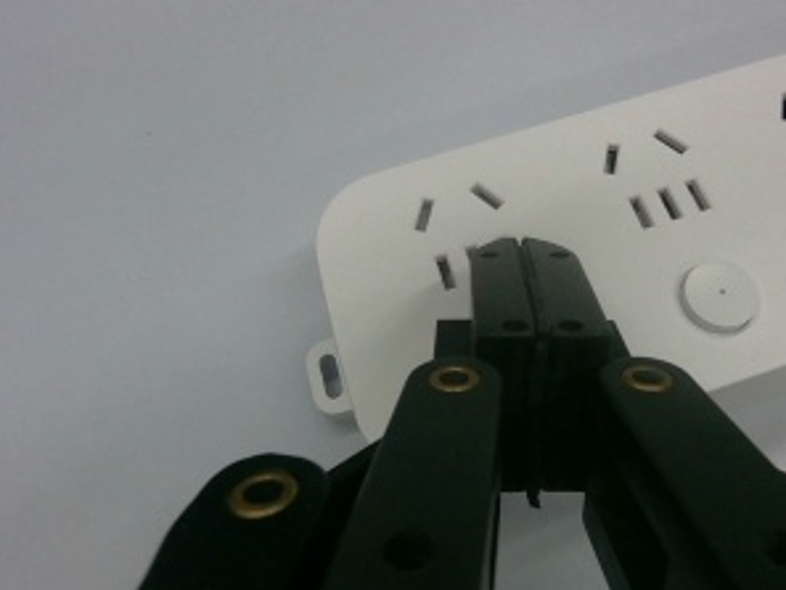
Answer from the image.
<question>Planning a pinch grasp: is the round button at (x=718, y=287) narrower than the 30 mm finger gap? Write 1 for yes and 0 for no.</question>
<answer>1</answer>
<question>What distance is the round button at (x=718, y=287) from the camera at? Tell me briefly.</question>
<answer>Its depth is about 112 mm.</answer>
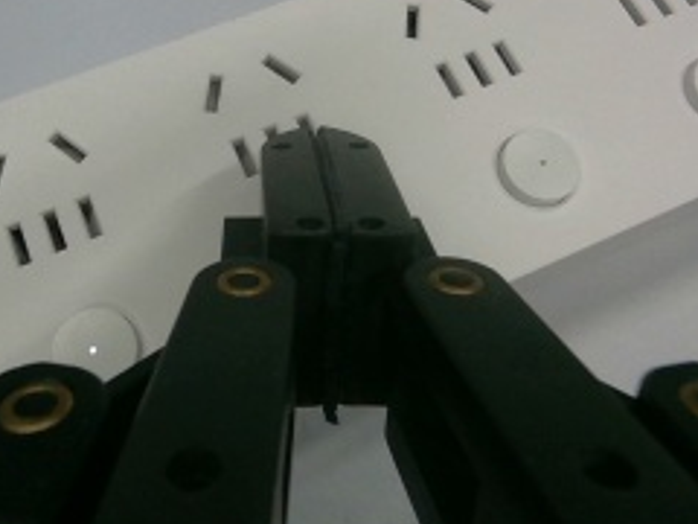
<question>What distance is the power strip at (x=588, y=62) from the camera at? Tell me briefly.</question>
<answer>Its depth is about 124 mm.</answer>
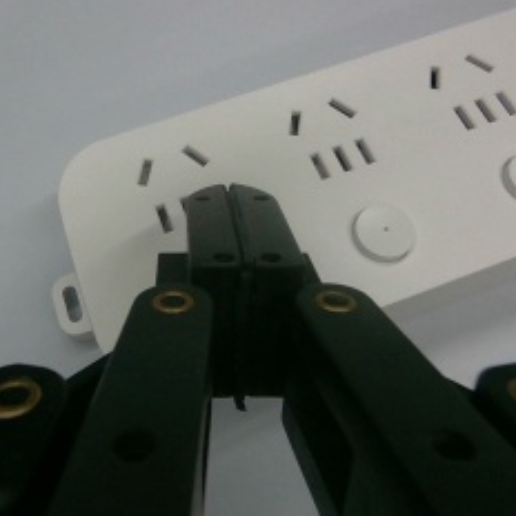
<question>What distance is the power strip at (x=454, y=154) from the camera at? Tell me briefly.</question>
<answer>Its depth is about 126 mm.</answer>
